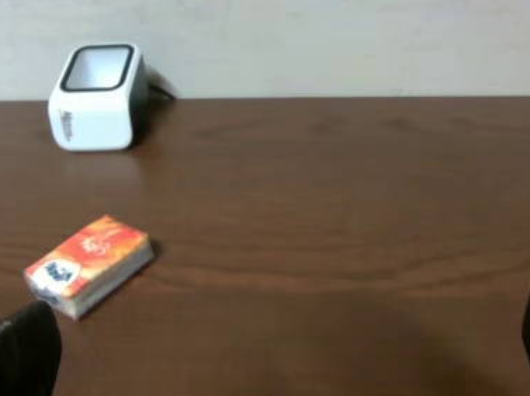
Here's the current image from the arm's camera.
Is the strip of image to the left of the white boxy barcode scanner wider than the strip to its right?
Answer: no
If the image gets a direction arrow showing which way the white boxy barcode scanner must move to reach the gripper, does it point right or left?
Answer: right
